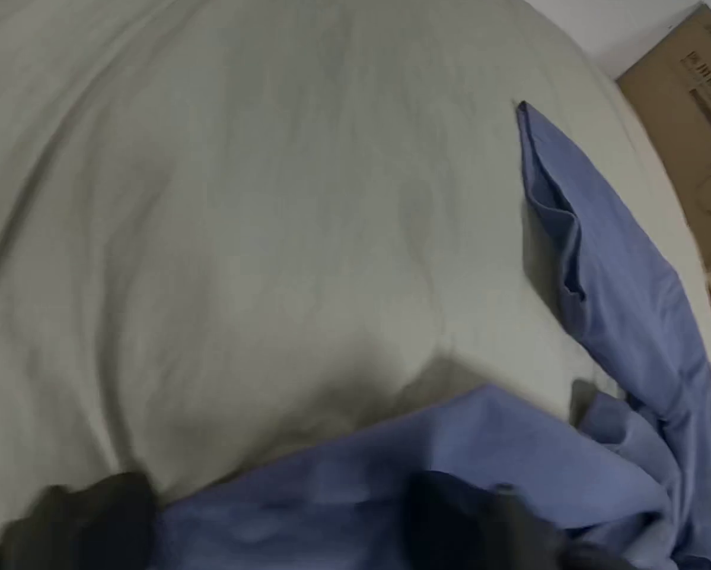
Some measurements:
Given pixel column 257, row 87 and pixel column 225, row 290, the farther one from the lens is pixel column 257, row 87.
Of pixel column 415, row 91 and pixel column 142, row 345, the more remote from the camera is pixel column 415, row 91.
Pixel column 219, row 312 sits 8.2 cm from the camera.
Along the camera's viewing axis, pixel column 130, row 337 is 7.1 cm out.
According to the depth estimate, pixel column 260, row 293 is 8.7 cm from the camera.
